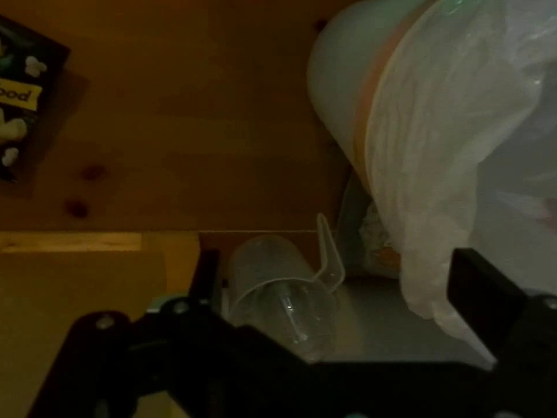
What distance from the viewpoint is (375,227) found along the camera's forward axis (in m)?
0.61

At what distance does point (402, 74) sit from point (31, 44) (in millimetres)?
348

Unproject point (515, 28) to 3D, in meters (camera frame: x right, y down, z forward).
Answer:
(0.110, -0.084, 0.204)

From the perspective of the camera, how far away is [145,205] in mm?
531

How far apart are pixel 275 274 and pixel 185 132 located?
19.8 cm

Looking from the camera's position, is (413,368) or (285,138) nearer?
(413,368)

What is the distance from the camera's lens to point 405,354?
0.60m

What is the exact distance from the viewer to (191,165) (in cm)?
51.9

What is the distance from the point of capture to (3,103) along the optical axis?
1.338ft

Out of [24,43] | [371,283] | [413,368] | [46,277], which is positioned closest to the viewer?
[413,368]

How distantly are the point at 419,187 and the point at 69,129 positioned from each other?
0.39m

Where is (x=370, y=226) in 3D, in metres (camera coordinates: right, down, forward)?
(0.129, 0.025, 0.608)

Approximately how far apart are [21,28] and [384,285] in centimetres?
59.6

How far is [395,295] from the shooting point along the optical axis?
68.9cm

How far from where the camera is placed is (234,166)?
53.5cm

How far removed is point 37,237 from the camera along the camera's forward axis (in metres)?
0.50

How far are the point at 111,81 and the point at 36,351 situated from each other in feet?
0.92

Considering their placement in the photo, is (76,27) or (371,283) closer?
(76,27)

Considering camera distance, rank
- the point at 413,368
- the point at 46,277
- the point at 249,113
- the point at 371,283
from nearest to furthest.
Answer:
the point at 413,368, the point at 46,277, the point at 249,113, the point at 371,283

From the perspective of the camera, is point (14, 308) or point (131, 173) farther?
point (131, 173)

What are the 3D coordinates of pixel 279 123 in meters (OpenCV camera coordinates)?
(0.001, -0.104, 0.522)

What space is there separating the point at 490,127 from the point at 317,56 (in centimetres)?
29.1

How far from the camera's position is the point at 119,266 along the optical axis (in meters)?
0.48
